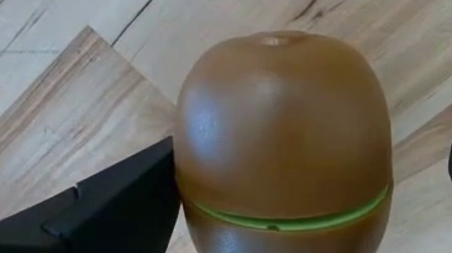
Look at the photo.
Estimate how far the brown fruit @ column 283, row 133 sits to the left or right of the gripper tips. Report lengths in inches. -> 0.4 in left
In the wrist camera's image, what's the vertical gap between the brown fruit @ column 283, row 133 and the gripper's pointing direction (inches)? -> 0.7 in up
